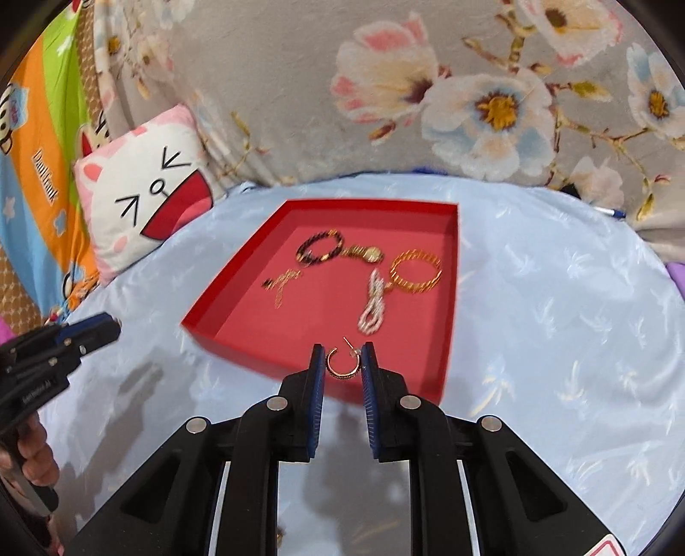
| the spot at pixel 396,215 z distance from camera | 33.0 cm |
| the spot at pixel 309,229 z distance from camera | 38.8 cm |
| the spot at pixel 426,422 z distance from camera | 6.6 cm |
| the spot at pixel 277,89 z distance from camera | 36.4 cm |
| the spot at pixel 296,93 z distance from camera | 36.5 cm |
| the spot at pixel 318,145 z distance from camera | 45.2 cm |
